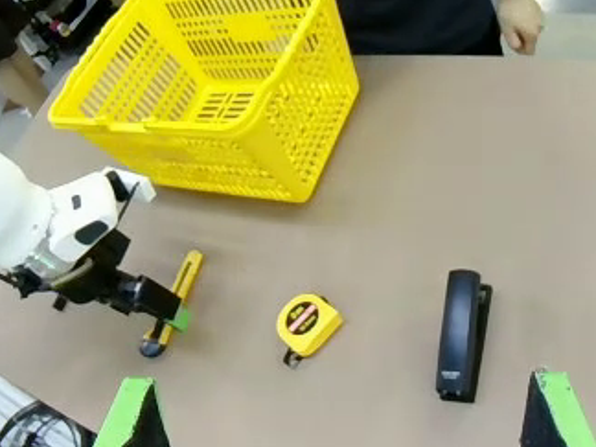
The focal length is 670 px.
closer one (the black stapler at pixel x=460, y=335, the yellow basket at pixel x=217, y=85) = black stapler
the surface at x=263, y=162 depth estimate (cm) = 71
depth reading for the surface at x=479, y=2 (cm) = 104
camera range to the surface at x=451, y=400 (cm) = 58
